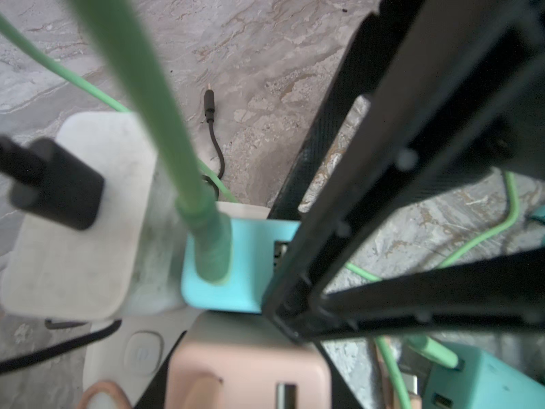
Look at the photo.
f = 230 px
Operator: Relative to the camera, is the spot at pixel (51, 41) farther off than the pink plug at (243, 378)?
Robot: yes
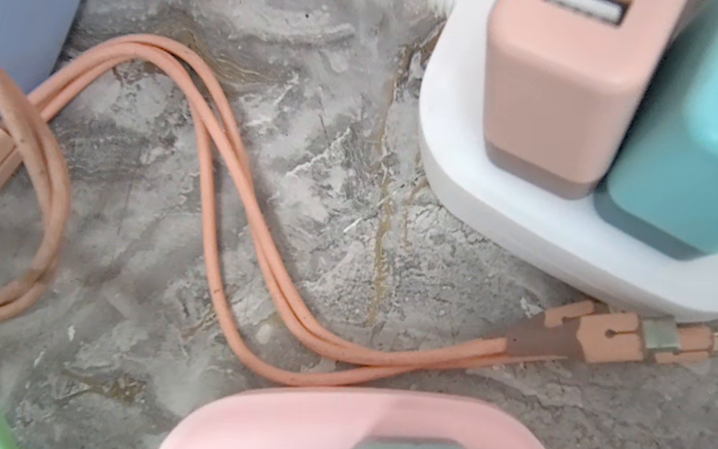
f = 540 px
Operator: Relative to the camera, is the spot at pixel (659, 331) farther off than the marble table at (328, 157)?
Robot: no
